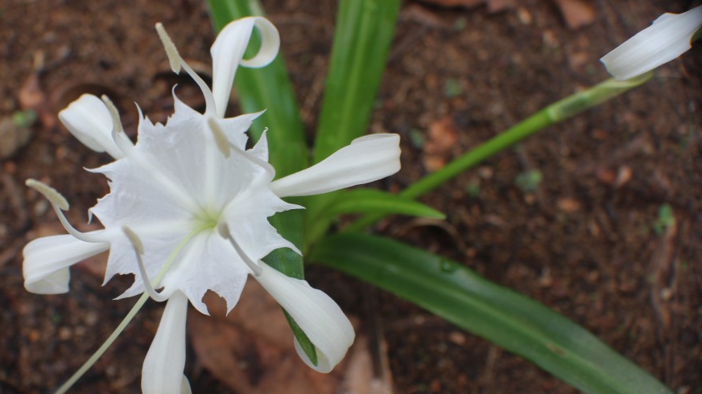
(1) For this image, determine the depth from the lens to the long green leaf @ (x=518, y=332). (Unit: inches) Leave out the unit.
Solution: 8.7
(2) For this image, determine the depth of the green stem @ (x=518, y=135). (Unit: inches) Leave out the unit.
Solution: 8.4
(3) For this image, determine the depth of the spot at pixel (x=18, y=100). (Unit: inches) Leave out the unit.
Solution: 12.2
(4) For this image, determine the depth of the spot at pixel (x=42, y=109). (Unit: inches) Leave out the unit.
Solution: 12.1
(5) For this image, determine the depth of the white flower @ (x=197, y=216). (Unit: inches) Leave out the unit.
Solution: 7.5
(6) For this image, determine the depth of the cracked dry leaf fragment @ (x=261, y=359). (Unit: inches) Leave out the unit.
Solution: 10.9
